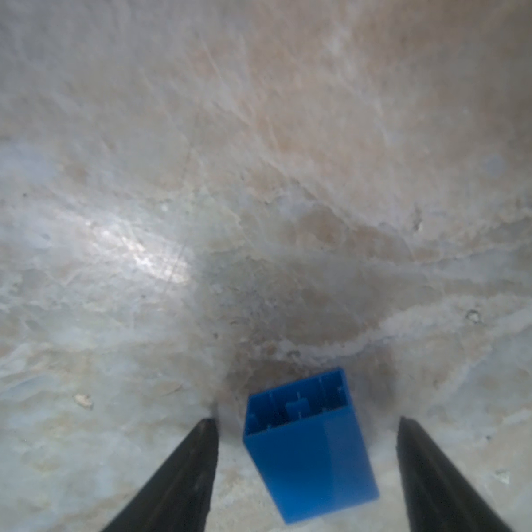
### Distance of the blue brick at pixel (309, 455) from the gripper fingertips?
1.0 cm

